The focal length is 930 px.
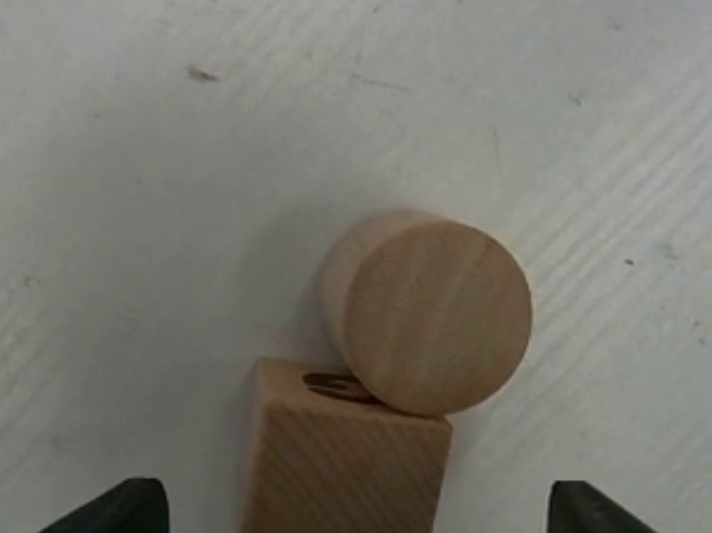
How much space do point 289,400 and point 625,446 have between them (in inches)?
3.03

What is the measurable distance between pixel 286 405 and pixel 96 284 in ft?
0.144

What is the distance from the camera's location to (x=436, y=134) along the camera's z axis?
0.544ft

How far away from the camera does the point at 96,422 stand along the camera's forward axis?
0.162 m

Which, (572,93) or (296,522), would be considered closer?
(296,522)

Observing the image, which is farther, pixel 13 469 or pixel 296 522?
pixel 13 469

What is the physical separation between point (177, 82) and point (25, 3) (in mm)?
25

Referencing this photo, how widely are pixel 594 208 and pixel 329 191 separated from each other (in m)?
0.049

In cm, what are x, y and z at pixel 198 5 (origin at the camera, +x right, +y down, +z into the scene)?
(-2.5, -4.1, 15.7)

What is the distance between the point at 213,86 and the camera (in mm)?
159

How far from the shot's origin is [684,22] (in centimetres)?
17.1

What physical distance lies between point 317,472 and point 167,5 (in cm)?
7.8

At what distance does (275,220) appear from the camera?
0.163 meters

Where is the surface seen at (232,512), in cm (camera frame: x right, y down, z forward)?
(-2.3, 4.5, 16.8)

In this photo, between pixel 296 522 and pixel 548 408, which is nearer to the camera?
pixel 296 522

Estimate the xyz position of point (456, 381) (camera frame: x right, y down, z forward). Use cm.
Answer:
(1.5, 1.8, 14.1)

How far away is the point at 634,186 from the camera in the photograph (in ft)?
0.567

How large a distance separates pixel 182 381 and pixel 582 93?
0.088m

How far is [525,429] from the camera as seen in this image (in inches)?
6.90

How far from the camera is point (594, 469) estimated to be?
179 millimetres

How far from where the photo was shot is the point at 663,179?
0.174 meters
